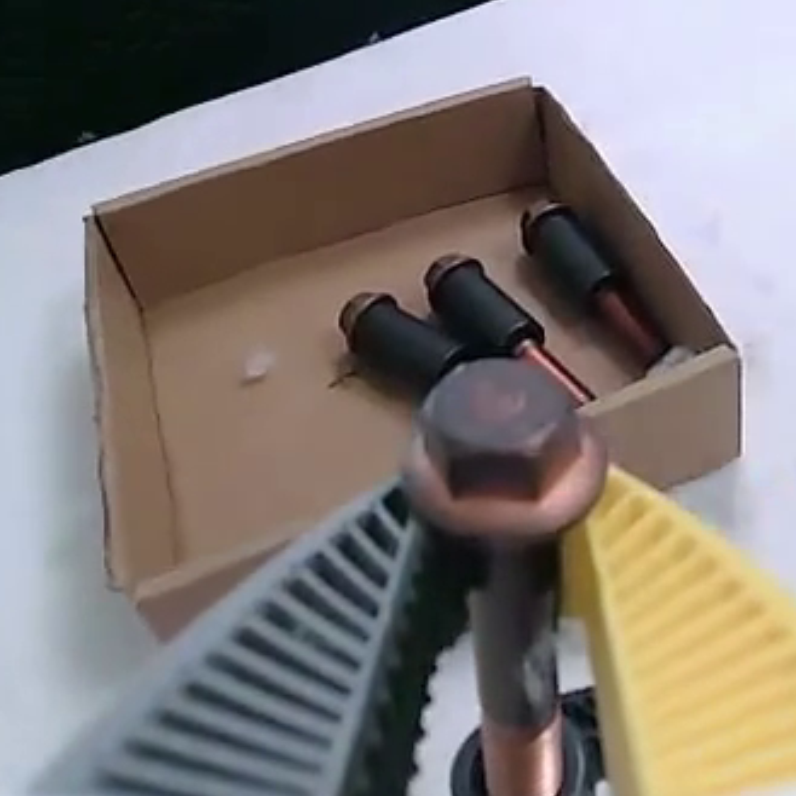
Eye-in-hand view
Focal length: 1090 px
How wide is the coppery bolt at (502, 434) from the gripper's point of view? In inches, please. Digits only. 0.6
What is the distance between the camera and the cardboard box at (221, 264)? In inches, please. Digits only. 12.8
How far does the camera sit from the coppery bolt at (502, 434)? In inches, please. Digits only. 4.3
